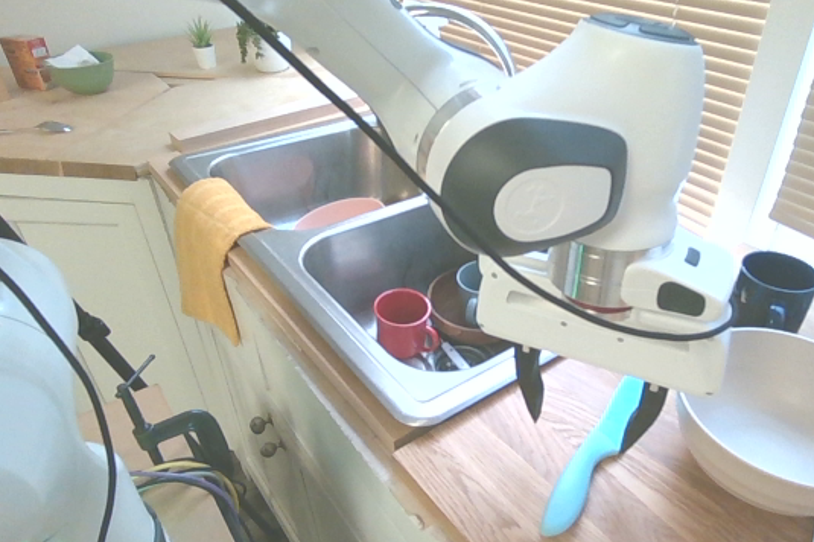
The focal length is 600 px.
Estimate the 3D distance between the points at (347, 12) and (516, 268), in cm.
21.4
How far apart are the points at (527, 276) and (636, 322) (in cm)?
8.8
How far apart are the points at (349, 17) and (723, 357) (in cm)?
32.8
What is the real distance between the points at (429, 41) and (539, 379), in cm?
28.8
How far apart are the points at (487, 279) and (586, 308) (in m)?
0.09
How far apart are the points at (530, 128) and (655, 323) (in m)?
0.19
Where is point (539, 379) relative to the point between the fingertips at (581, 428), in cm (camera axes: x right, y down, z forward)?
-4.2, -4.8, -2.3
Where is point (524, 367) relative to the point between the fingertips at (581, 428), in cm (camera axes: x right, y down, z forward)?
-5.6, -5.8, -2.2
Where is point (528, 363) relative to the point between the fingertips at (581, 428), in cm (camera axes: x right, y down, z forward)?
-5.2, -6.3, -2.8
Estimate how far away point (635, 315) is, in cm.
43.4
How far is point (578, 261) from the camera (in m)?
0.40
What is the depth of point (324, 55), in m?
0.37
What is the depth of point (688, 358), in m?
0.43
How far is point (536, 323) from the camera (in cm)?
48.4
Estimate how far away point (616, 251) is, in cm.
38.9
